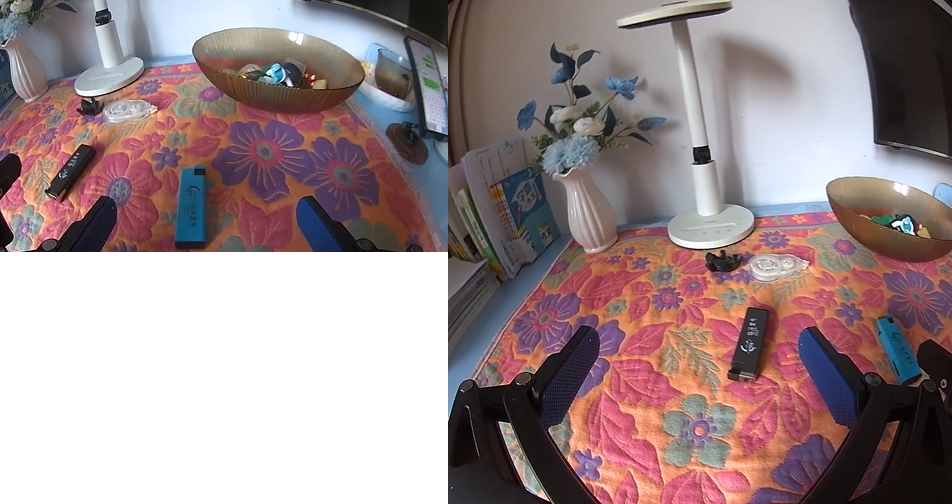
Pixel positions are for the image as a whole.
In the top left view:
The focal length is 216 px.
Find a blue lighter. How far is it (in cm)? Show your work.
Position in the image: (191, 207)
Edge pixels: (177, 207), (206, 207)
Apparent size = 206 − 177 = 29 px
Physical size ≈ 2.4 cm
Depth = focal length × physical size ÷ apparent size = 216 × 2.4 ÷ 29 = 17.9 cm
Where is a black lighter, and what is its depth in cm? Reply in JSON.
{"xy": [72, 167], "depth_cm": 21.3}
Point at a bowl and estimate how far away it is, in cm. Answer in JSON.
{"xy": [275, 95], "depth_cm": 22.1}
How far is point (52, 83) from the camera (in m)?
0.448
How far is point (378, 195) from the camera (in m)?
0.167
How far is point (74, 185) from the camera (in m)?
0.208
